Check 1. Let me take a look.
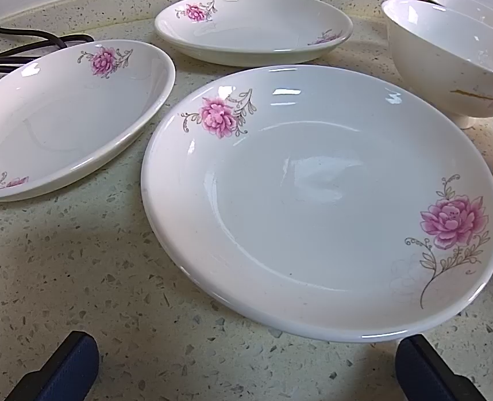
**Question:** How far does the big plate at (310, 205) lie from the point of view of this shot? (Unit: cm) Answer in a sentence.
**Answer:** The camera is separated from the big plate at (310, 205) by 15.5 centimeters.

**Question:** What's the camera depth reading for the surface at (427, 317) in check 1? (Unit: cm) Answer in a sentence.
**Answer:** Along the camera's viewing axis, the surface at (427, 317) in check 1 is 9.3 centimeters out.

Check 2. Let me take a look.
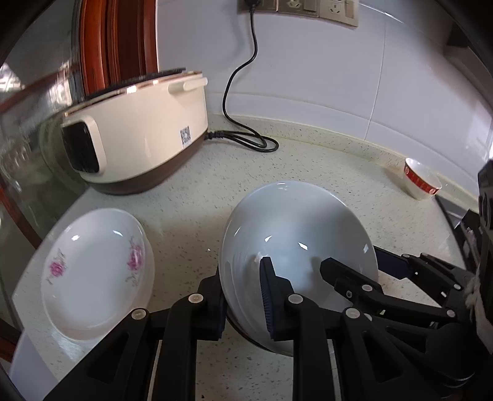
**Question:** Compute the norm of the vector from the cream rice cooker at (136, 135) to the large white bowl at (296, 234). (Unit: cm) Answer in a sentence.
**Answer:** A straight line from the cream rice cooker at (136, 135) to the large white bowl at (296, 234) would be 22.0 centimeters long.

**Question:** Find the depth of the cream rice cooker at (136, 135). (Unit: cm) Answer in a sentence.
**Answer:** The depth of the cream rice cooker at (136, 135) is 20.0 centimeters.

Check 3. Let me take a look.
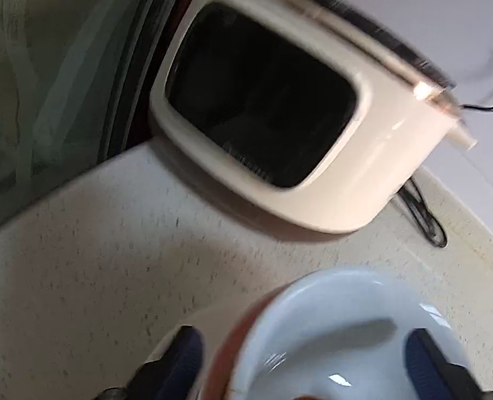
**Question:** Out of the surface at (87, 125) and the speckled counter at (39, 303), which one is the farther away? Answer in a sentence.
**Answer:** Given the surface at (87, 125) and the speckled counter at (39, 303), the farther one from the lens is the surface at (87, 125).

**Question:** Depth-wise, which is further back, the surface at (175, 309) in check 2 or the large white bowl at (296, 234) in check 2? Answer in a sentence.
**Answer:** Of the pair the surface at (175, 309) in check 2 and the large white bowl at (296, 234) in check 2, the one farther out is the large white bowl at (296, 234) in check 2.

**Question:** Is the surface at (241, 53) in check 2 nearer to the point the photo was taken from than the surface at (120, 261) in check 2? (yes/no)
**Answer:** no

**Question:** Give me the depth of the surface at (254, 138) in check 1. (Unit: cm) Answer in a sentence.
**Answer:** The surface at (254, 138) in check 1 appears at a camera distance of 17.8 centimeters.

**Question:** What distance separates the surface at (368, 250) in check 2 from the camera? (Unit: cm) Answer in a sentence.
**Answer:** The distance from the camera to the surface at (368, 250) in check 2 is 11.8 centimeters.

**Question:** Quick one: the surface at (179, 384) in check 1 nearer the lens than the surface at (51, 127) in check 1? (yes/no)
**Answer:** yes

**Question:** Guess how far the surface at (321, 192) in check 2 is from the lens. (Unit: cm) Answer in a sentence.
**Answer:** From the lens, the surface at (321, 192) in check 2 is about 13.5 centimeters away.

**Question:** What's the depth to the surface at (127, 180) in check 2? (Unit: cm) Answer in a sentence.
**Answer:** From the lens, the surface at (127, 180) in check 2 is about 22.9 centimeters away.

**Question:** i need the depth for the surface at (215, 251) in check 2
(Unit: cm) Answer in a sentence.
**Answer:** The distance between the lens and the surface at (215, 251) in check 2 is 20.2 centimeters.

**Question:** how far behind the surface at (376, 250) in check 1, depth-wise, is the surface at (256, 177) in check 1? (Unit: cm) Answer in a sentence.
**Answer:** Relative to the camera, the surface at (256, 177) in check 1 is deeper than the surface at (376, 250) in check 1 by 2.4 centimeters.

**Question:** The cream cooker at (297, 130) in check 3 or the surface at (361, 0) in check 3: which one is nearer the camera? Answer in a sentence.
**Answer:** Depth-wise, of the cream cooker at (297, 130) in check 3 and the surface at (361, 0) in check 3, the nearer is the cream cooker at (297, 130) in check 3.

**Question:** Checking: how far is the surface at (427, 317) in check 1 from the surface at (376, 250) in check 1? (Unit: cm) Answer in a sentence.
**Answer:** The segment joining the surface at (427, 317) in check 1 and the surface at (376, 250) in check 1 has a length of 4.8 centimeters.

